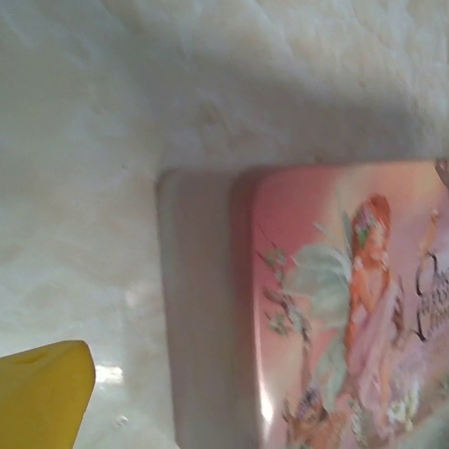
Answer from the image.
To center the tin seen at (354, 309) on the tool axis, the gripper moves 1.5 inches right and 1.6 inches down.
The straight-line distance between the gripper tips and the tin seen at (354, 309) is 3.6 inches.
